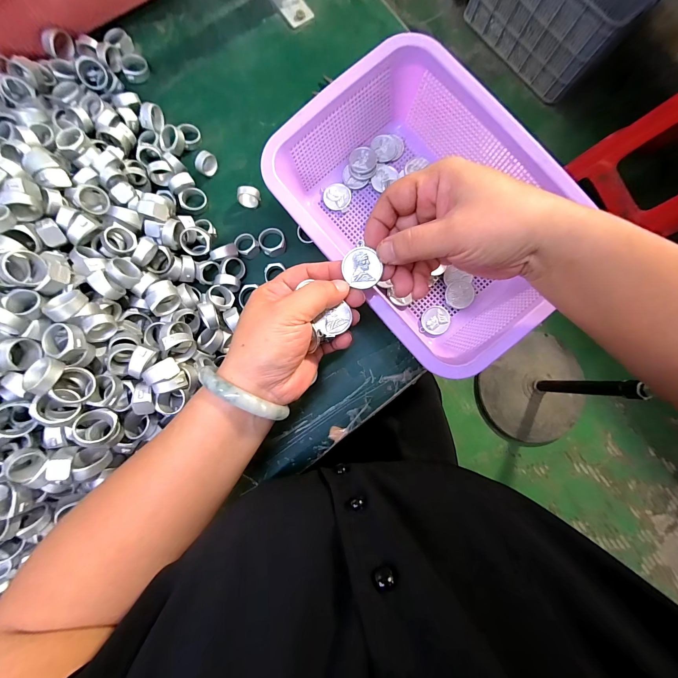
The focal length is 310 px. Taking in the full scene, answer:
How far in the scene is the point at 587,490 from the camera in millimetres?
1051

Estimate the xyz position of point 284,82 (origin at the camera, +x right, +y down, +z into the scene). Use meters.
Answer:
(-0.062, -0.291, 0.352)

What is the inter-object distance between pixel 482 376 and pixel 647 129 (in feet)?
2.69

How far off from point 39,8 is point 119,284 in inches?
11.49

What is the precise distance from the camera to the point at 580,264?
177 millimetres

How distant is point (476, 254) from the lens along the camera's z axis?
0.596 ft

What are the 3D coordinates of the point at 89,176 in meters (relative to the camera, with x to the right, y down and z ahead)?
(-0.226, -0.147, 0.281)

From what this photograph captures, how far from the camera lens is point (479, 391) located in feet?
3.40

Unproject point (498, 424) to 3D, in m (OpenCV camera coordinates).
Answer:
(0.528, 0.283, 1.030)

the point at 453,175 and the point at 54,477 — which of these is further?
the point at 54,477

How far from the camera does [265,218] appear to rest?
33.7 cm

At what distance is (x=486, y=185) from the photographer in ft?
0.57

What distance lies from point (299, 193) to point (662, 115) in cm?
112.3

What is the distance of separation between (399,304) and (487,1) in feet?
4.67

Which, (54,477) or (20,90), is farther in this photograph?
(20,90)

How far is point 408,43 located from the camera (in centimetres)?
26.9

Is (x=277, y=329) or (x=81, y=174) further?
(x=81, y=174)

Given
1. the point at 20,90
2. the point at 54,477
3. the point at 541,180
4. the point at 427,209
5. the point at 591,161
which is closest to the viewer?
the point at 427,209

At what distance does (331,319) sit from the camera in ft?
0.74

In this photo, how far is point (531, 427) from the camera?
1.03m

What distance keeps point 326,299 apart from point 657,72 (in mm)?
1717

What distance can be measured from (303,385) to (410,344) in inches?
3.77

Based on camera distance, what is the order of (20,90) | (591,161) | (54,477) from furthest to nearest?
1. (591,161)
2. (20,90)
3. (54,477)
